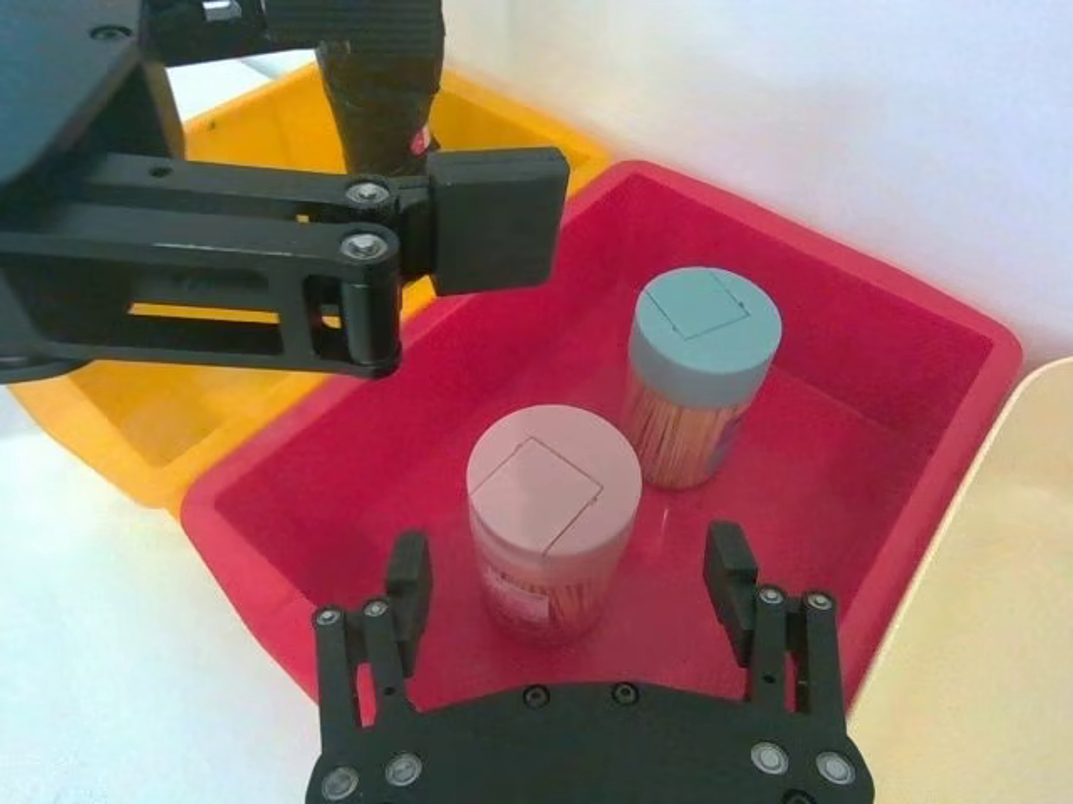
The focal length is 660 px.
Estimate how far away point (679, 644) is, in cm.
24.1
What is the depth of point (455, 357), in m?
0.260
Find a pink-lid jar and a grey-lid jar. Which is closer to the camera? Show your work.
Pink-lid jar: at (555, 501), depth ≈ 18.2 cm
Grey-lid jar: at (703, 337), depth ≈ 21.9 cm
Comparison: 18.2 < 21.9
Closer to the camera: pink-lid jar
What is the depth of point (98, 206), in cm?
7.1
